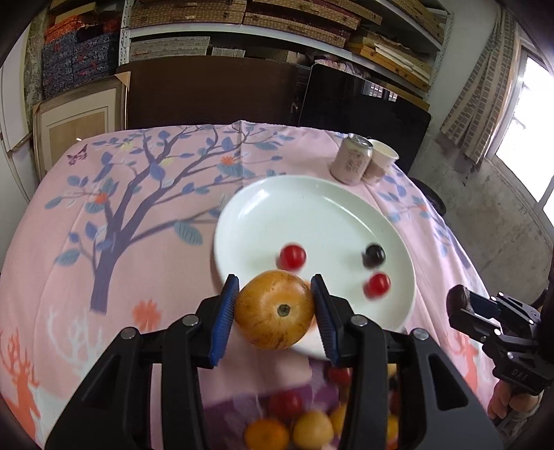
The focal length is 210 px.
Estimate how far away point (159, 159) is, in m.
0.330
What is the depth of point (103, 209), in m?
0.235
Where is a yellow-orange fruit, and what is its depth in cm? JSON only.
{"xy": [275, 307], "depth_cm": 9.9}
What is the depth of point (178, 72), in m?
0.709
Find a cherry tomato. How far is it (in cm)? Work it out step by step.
Pixel: (293, 256)
Edge pixels: (279, 254), (305, 261)
Apparent span = sqrt((305 - 279)**2 + (261 - 254)**2) = 27 px
Physical span ~ 2.9 cm
Distance = focal length * physical span / apparent span = 210 * 2.9 / 27 = 22.6 cm
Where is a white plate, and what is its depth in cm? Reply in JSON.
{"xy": [311, 193], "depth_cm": 32.2}
